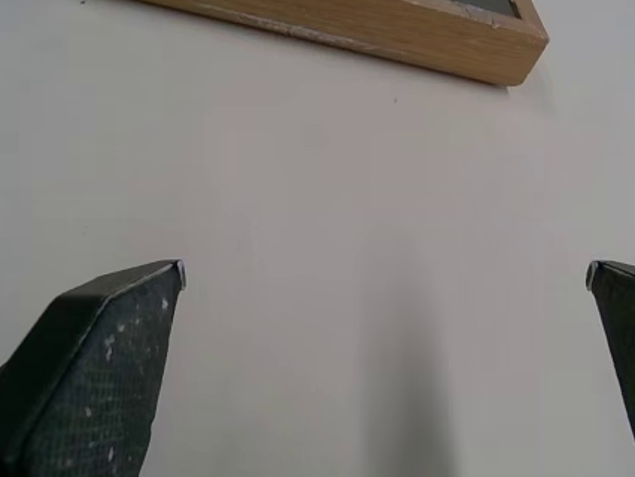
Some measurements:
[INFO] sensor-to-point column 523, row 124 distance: 21.4 centimetres
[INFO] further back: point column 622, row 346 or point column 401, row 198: point column 401, row 198
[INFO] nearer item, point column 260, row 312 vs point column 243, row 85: point column 260, row 312
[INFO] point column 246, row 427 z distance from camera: 11.4 centimetres
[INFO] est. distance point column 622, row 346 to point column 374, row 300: 6.3 centimetres
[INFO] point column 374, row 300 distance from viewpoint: 14.2 centimetres
